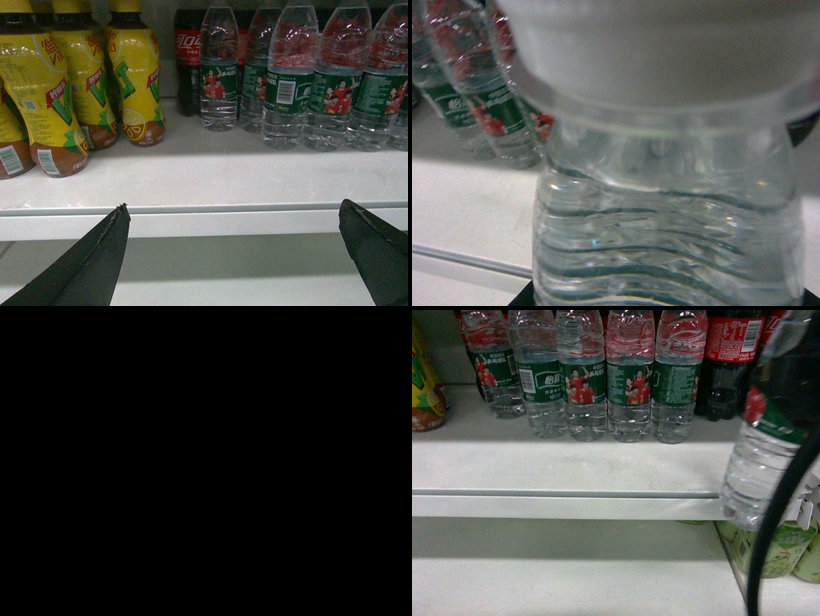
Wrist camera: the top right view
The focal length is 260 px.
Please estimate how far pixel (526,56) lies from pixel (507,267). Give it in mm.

193 mm.

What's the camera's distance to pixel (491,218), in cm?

27.9 cm.

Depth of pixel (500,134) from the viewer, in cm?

28.0 cm.

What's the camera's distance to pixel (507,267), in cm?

23.8 cm.

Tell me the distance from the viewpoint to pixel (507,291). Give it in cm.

23.2 cm.

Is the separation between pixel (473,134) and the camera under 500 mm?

Yes.

